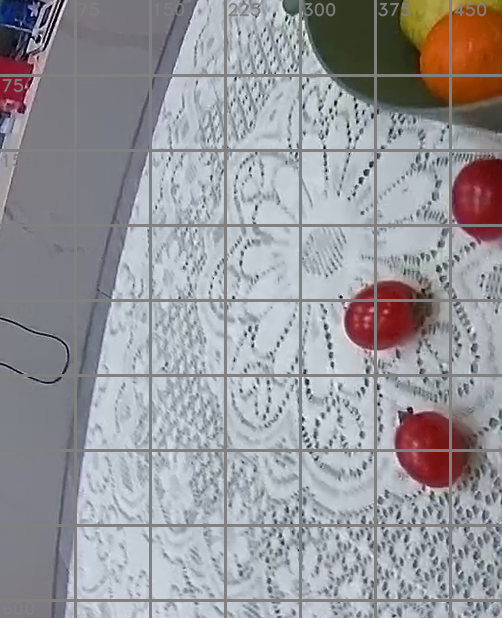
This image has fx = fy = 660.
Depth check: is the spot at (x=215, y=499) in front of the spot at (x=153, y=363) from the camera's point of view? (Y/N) Y.
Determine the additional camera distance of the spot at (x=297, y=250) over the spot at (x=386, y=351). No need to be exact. 65 millimeters.
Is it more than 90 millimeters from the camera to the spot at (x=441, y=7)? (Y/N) Y.
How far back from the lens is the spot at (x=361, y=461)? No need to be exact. 302 millimeters.
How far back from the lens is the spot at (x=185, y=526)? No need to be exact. 429 millimeters.
